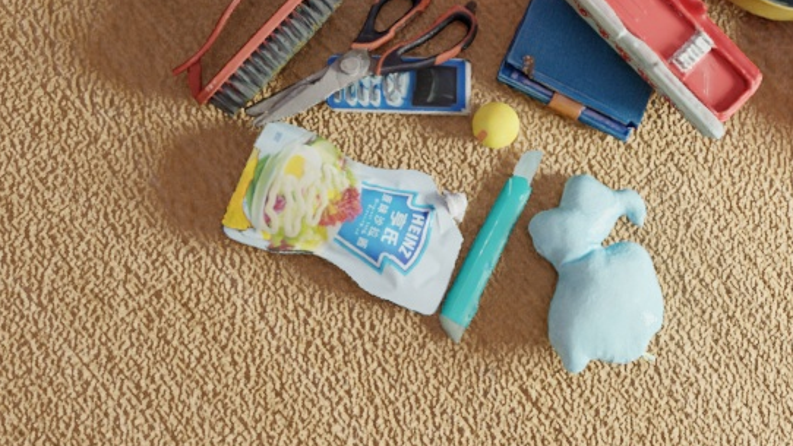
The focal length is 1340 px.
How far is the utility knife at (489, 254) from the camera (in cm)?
114.1
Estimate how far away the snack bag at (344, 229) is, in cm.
111.2
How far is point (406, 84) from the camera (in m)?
1.14
